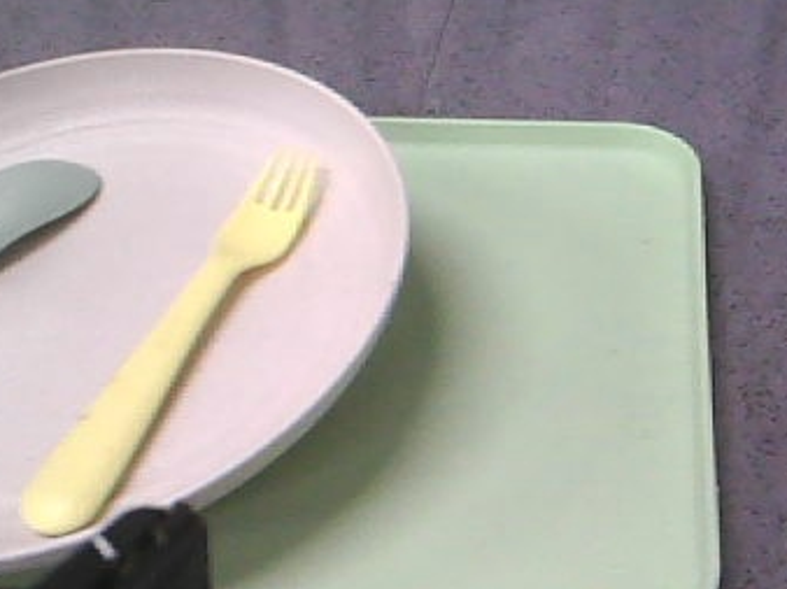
In this shot, which object is closer to the gripper's fingertips, the light-green tray located at (497, 504) or the grey spoon located at (31, 194)? Answer: light-green tray
Moving the gripper 110 mm ahead, are its fingertips carried past the fork located at (68, 492)? Answer: No
What sideways direction in this view does the fork located at (68, 492) need to be moved for it to be in line with the gripper? Answer: right
To drag the grey spoon located at (31, 194) across to the fork located at (68, 492), does it go up or down in the image? Answer: down
